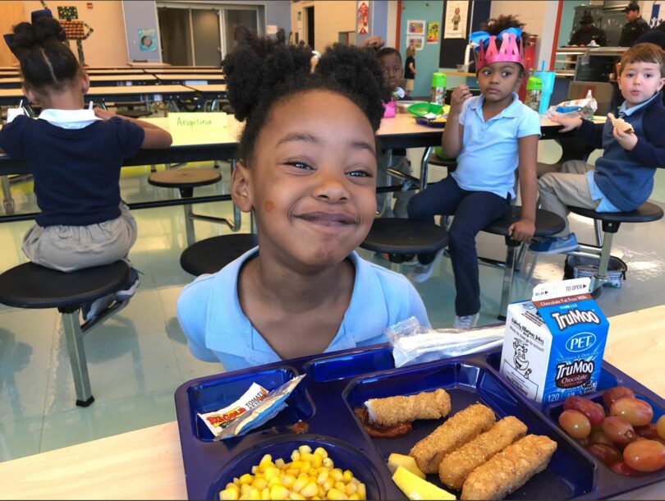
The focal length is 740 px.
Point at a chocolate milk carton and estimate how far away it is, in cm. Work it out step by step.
Location: (555, 342)
Edges: (537, 401), (575, 279)
Span in pixels = sqrt((575 - 537)^2 + (401 - 279)^2) = 128 px
True span: about 10.7 cm
Distance from the camera = focal length * true span / span in pixels = 740 * 10.7 / 128 = 61.9 cm
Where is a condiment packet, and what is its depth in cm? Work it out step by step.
Location: (249, 410)
Edges: (210, 430), (304, 376)
Span in pixels = sqrt((304 - 210)^2 + (430 - 376)^2) = 108 px
True span: about 8.6 cm
Distance from the camera = focal length * true span / span in pixels = 740 * 8.6 / 108 = 58.9 cm
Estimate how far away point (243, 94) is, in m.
0.800
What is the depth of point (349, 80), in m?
0.789
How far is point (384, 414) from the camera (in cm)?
60.4
